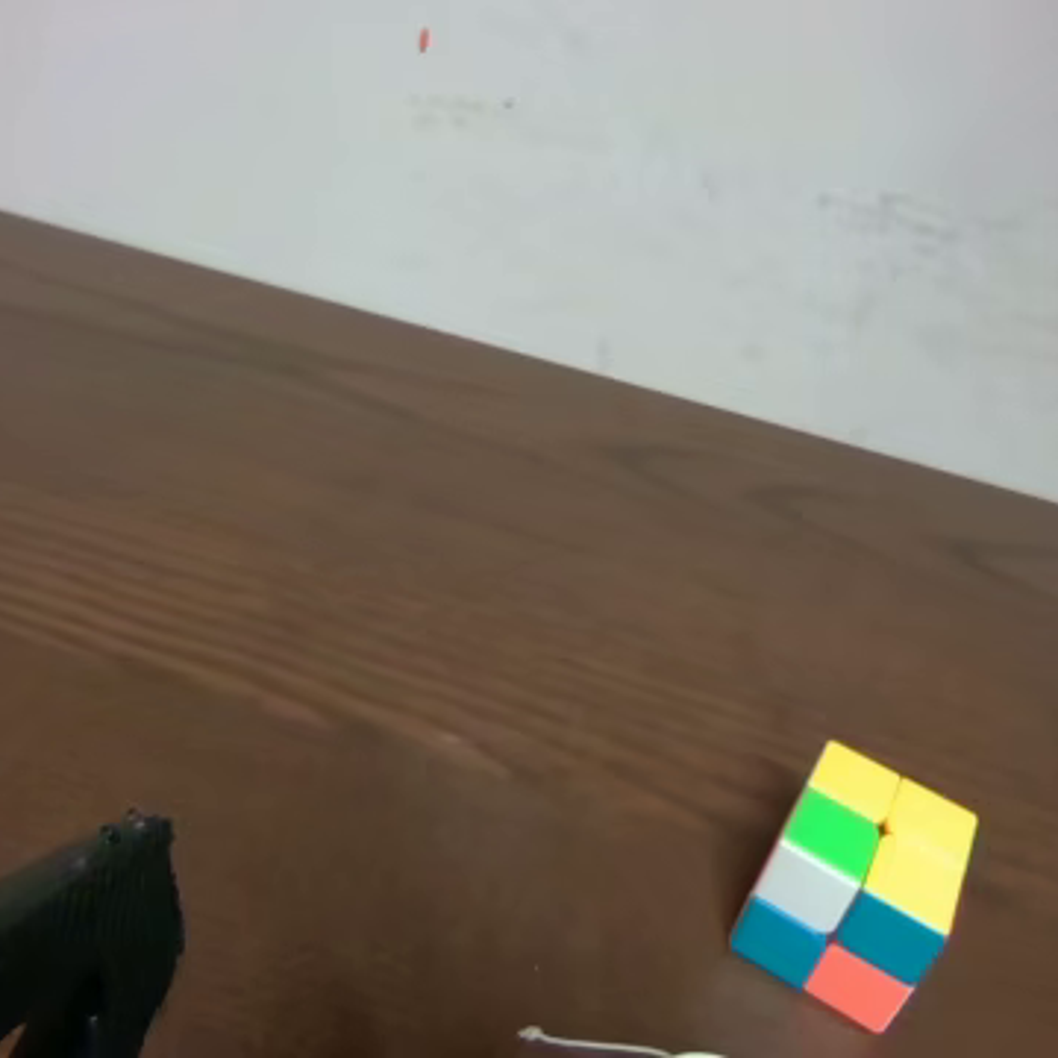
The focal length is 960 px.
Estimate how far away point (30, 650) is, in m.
0.318
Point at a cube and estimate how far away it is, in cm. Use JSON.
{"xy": [844, 921], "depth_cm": 26.0}
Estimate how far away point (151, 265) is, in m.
0.607
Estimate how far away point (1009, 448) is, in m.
0.609
